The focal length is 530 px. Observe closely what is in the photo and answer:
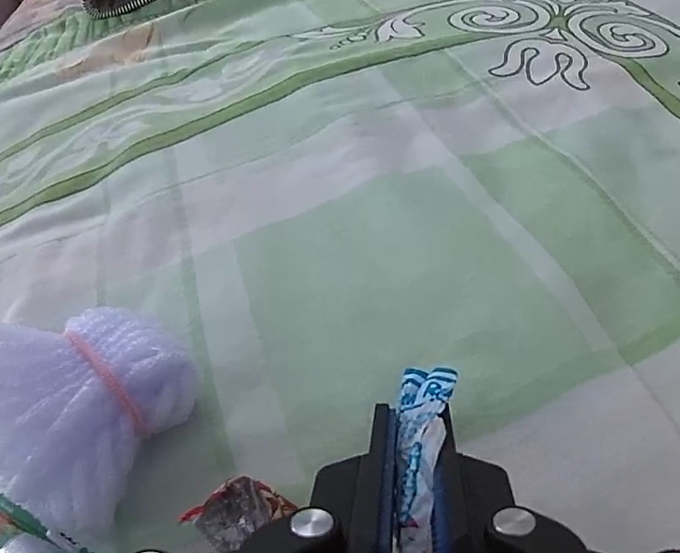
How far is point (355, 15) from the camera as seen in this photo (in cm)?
36.5

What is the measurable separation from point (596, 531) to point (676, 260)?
108 millimetres

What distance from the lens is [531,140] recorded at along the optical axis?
0.743 ft

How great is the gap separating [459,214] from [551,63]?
14.2 centimetres

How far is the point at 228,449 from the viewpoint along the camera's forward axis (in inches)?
6.15

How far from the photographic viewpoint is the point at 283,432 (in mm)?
157

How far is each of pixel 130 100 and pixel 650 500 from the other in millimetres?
377

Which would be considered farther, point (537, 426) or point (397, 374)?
point (397, 374)

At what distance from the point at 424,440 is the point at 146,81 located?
1.150 ft

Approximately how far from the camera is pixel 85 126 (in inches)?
13.10

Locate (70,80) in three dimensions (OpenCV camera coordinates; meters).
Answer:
(-0.241, -0.170, 0.399)

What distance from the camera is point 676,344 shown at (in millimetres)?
145

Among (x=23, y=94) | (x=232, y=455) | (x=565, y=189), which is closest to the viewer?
(x=232, y=455)

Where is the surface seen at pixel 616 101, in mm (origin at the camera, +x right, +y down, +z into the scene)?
(142, -93, 238)

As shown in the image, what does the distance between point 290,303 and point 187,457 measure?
66mm

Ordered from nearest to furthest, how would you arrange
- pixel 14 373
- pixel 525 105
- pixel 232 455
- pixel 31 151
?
1. pixel 14 373
2. pixel 232 455
3. pixel 525 105
4. pixel 31 151

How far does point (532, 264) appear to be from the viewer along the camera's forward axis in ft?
0.587

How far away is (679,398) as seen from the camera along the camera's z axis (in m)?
0.133

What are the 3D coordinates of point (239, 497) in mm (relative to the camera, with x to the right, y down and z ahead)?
(-27, 56, 125)

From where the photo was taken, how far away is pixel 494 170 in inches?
8.53

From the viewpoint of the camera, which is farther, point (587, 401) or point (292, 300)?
point (292, 300)

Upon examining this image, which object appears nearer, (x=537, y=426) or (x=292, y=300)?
(x=537, y=426)

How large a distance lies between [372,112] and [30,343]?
19.6 centimetres
